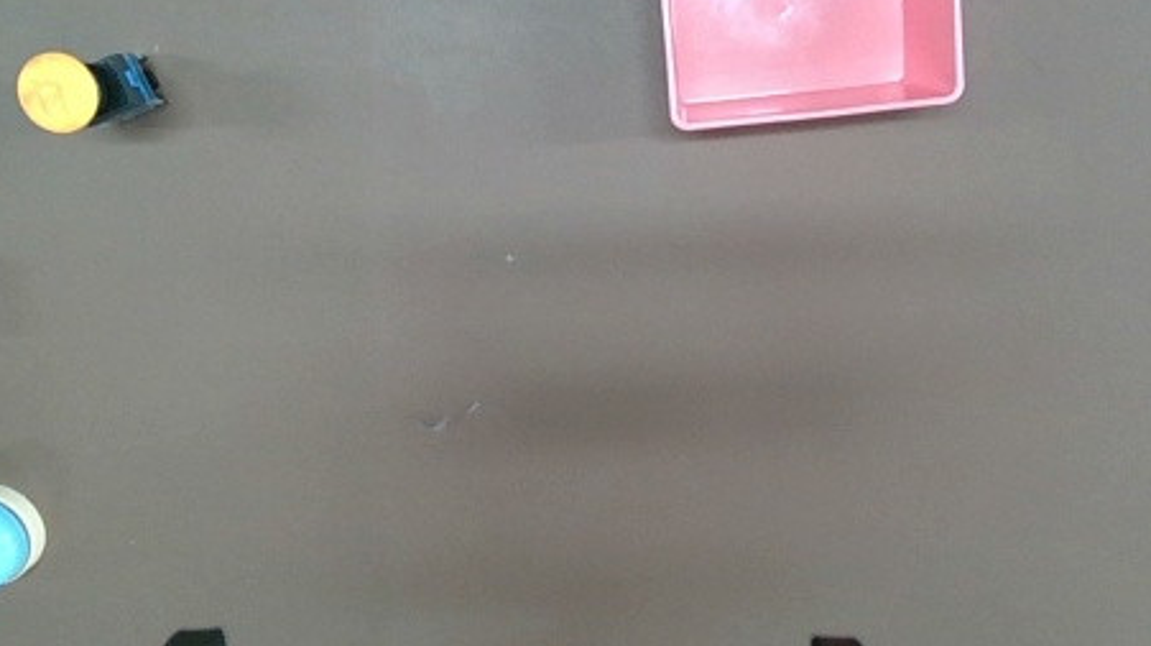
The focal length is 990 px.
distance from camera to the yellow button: 19 in
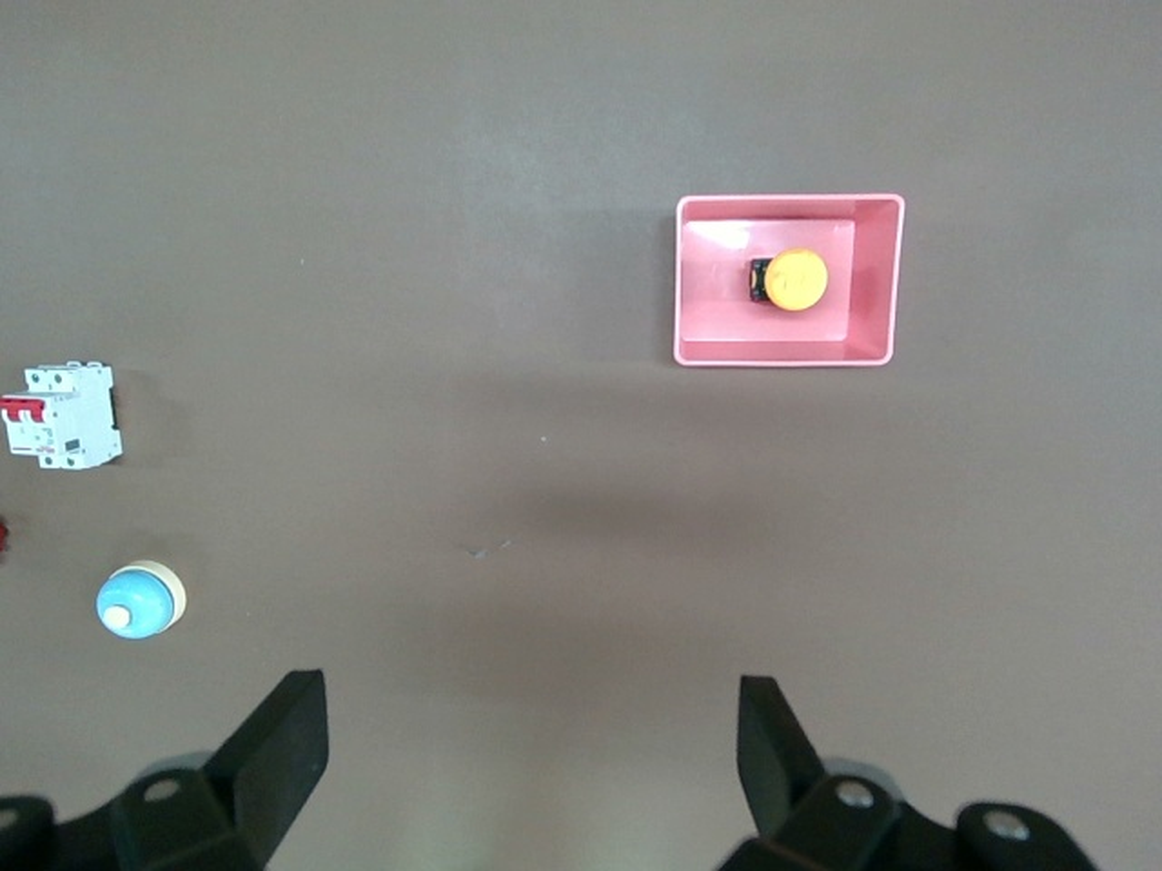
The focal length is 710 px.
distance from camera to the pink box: 20 in
